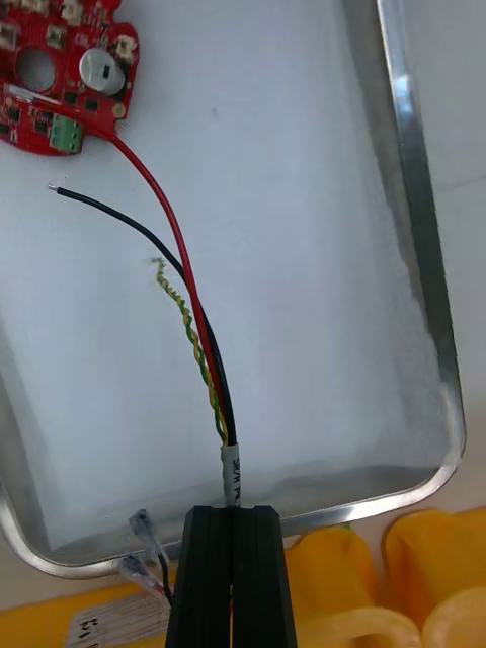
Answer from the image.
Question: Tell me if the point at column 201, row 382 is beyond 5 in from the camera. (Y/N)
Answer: Y

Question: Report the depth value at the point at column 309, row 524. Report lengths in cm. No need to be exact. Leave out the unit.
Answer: 22

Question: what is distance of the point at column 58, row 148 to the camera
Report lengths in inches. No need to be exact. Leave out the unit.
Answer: 8

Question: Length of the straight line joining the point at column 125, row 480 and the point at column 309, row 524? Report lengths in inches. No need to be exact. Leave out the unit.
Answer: 4

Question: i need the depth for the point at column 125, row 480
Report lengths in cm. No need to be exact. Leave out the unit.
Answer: 24

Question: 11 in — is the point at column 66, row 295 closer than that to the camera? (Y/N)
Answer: Y

